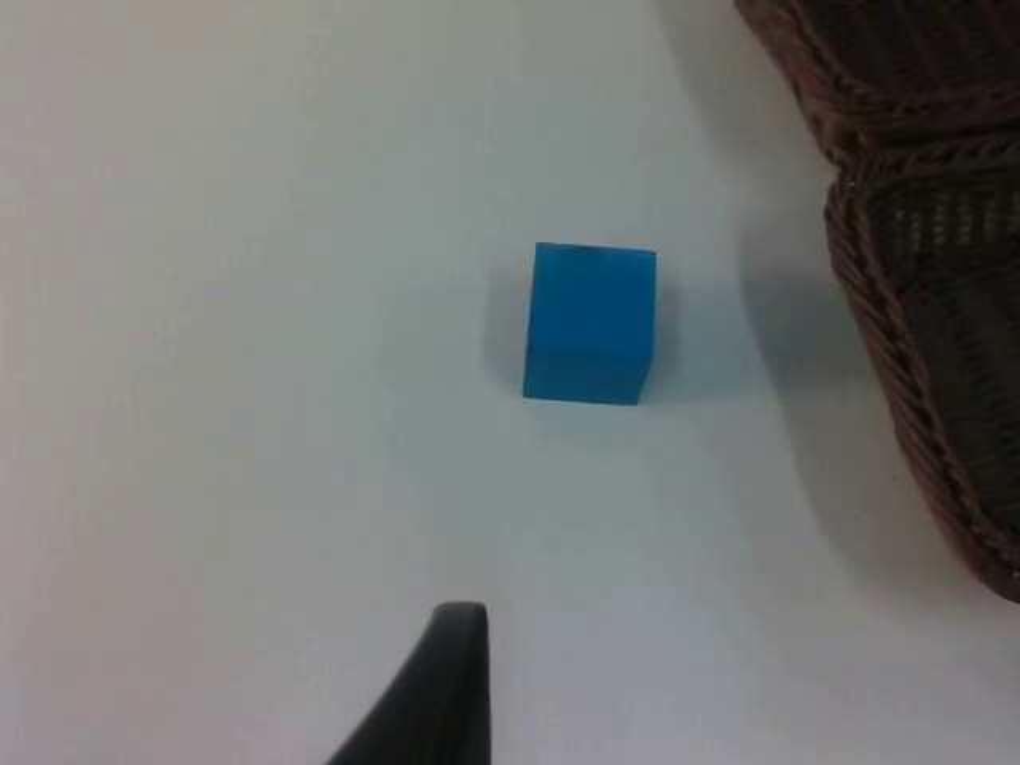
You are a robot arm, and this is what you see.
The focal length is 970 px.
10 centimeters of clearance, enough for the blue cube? Yes.
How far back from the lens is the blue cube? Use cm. The camera is 38.6 centimeters from the blue cube.
